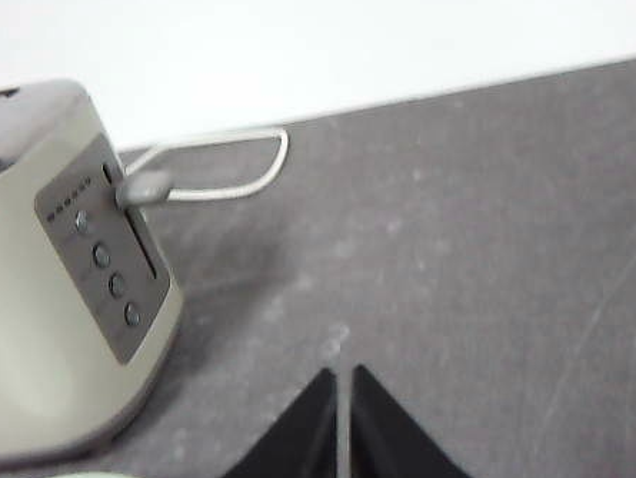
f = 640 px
> At what distance from the camera does the spot at pixel column 570, row 53 appear? Report lengths in centimetres.
69.4 centimeters
> what's the real distance the spot at pixel column 196, row 53 to the spot at pixel column 570, row 53
Report lengths in centimetres.
42.2 centimeters
> Could you estimate how far the spot at pixel column 316, row 339 is from the camera? Report lengths in centimetres.
41.4 centimeters
> So how much further back is the spot at pixel column 266, row 50 than the spot at pixel column 618, row 252, then? Report lengths in centimetres.
32.9 centimeters
> For this image, determine the depth of the spot at pixel column 50, row 435. Report lengths in centimetres.
35.1 centimeters
> Determine whether the spot at pixel column 452, row 123 or the spot at pixel column 196, row 53 is closer to the camera.
the spot at pixel column 452, row 123
> Distance of the spot at pixel column 452, row 123 relative to the spot at pixel column 266, row 50? Report lengths in centimetres.
23.6 centimeters
